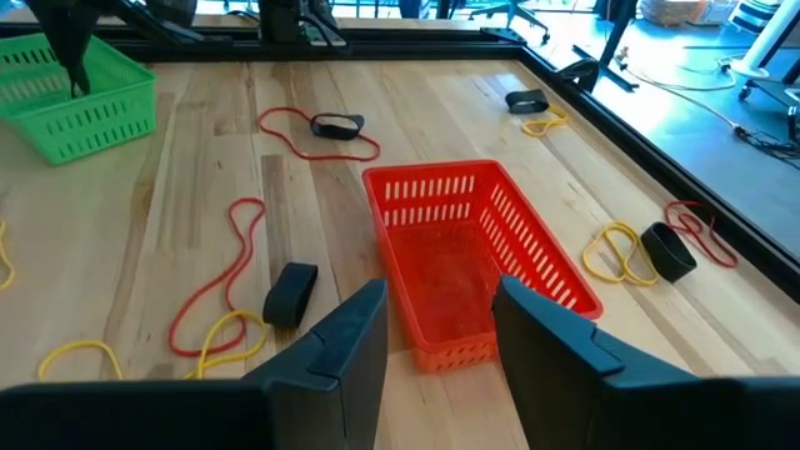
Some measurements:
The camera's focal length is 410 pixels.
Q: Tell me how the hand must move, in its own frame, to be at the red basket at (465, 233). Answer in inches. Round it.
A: It's 1 inch right, 3 inches down and 9 inches forward in the gripper's frame.
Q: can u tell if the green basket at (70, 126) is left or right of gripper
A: Going by the photo, left.
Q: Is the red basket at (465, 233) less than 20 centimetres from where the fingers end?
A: no
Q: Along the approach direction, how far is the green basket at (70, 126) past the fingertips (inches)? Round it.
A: Around 10 inches forward.
